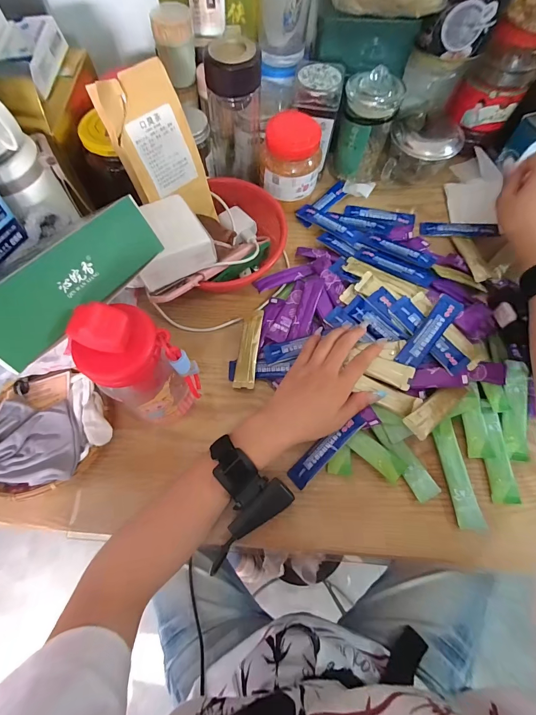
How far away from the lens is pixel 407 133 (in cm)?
48.2

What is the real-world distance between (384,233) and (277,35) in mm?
317

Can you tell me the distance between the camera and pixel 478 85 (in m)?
0.480

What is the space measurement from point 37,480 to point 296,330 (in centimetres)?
33.8

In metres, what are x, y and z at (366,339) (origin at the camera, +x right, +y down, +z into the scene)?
(0.117, -0.023, 0.400)

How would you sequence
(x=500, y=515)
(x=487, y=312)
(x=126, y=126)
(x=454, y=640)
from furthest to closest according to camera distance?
(x=454, y=640), (x=487, y=312), (x=500, y=515), (x=126, y=126)

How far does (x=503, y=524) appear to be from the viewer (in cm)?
36.6

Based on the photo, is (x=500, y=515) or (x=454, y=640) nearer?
(x=500, y=515)

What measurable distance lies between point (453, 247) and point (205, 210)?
361 mm

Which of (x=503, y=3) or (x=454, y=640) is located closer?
(x=503, y=3)

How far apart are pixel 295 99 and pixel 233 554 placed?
0.892 meters

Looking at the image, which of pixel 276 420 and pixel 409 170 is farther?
pixel 409 170

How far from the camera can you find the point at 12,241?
0.313 m

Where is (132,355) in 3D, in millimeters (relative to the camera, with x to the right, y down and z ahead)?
(-105, -2, 242)

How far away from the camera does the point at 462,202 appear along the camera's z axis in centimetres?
52.0

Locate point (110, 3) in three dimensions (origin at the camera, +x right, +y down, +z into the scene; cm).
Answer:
(-27.0, -60.4, 52.3)

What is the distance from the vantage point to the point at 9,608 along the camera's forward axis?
2.818ft

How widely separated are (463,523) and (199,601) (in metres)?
0.396

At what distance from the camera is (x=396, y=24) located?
41.7cm

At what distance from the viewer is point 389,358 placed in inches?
14.96

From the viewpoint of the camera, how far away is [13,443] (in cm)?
34.1

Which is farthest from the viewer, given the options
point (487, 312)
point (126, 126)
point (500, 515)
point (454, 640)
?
point (454, 640)

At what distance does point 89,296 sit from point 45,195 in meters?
0.201
